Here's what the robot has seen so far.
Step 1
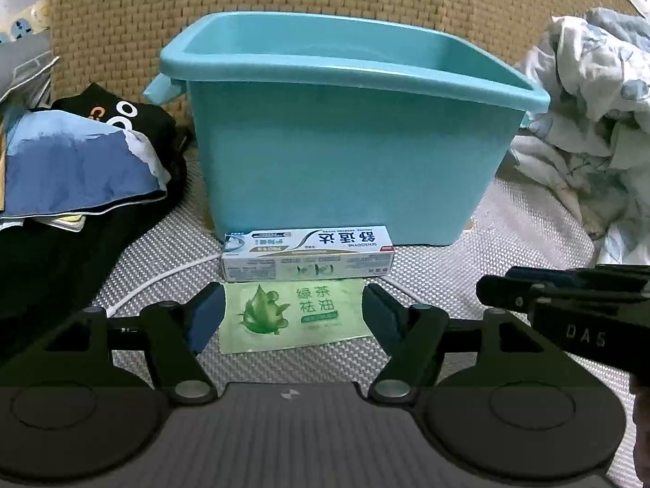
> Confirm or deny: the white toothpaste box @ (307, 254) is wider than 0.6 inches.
Yes.
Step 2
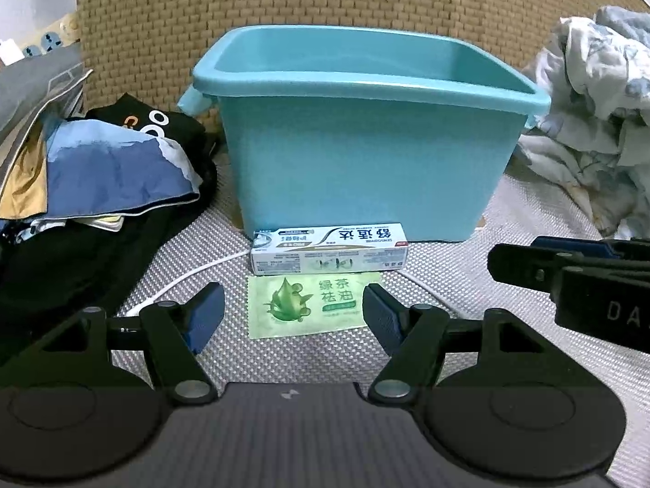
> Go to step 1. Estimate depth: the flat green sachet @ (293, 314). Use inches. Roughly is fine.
9 inches.
